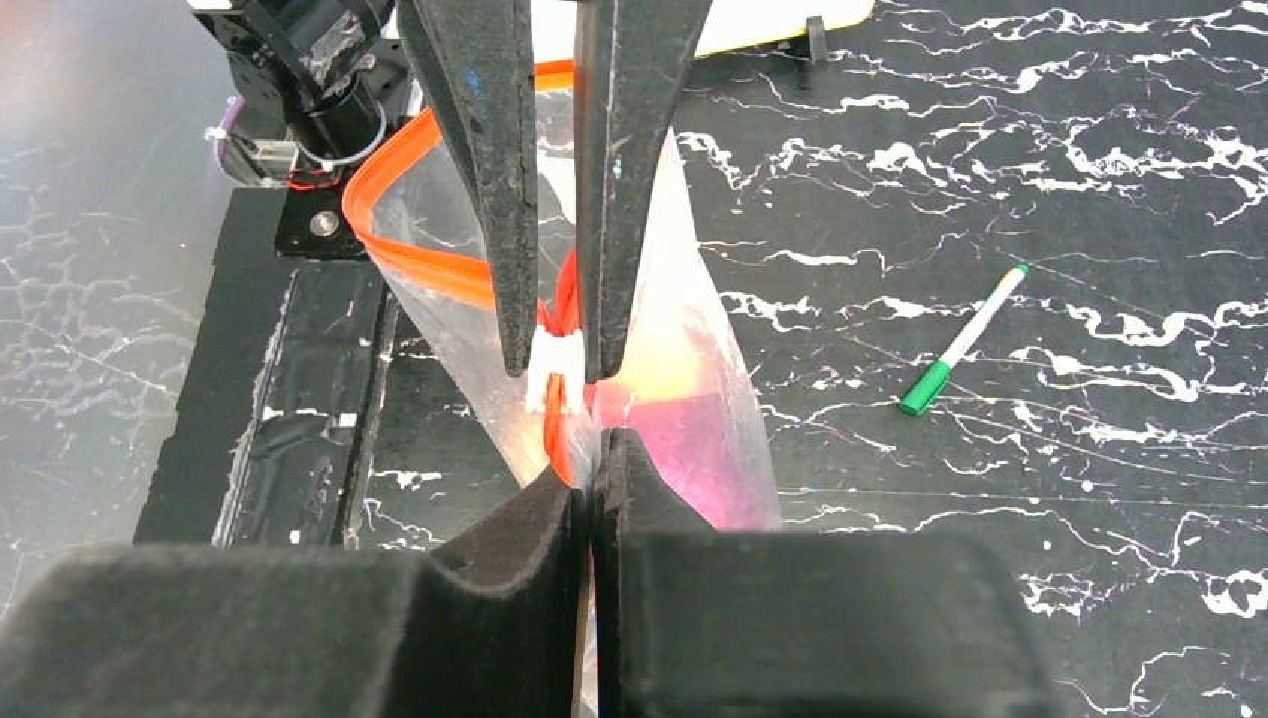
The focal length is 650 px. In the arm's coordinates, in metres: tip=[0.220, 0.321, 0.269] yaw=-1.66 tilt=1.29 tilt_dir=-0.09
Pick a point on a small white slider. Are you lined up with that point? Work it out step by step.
Small white slider: pixel (555, 386)
Where the gripper would land if it went straight down: (598, 440)
Gap right in the picture ≈ -0.006 m
Gap up in the picture ≈ -0.003 m
Picture right, in the arm's axes = (cos(yaw), sin(yaw)) = (cos(-1.66), sin(-1.66)) = (-0.089, -0.996)
Picture up, in the arm's axes = (-sin(yaw), cos(yaw)) = (0.996, -0.089)
Move = gap right · picture right + gap up · picture up = -0.006 · (-0.089, -0.996) + (-0.003) · (0.996, -0.089) = (-0.002, 0.006) m
Goal = tip + move = (0.220, 0.321) + (-0.002, 0.006) = (0.218, 0.327) m
Distance to move = √((-0.002)² + 0.006²) = 0.006 m
Lined up (within 0.02 m)? 0.006 < 0.02, so yes
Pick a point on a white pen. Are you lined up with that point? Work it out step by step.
White pen: pixel (960, 341)
Where the gripper would land if it went straight down: (598, 440)
Gap right in the picture ≈ 0.230 m
Gap up in the picture ≈ 0.137 m
Picture right, in the arm's axes = (cos(yaw), sin(yaw)) = (cos(-1.66), sin(-1.66)) = (-0.089, -0.996)
Picture up, in the arm's axes = (-sin(yaw), cos(yaw)) = (0.996, -0.089)
Move = gap right · picture right + gap up · picture up = 0.230 · (-0.089, -0.996) + 0.137 · (0.996, -0.089) = (0.116, -0.241) m
Goal = tip + move = (0.220, 0.321) + (0.116, -0.241) = (0.336, 0.080) m
Distance to move = √(0.116² + (-0.241)²) = 0.267 m
Lined up (within 0.02 m)? 0.267 ≥ 0.02, so no
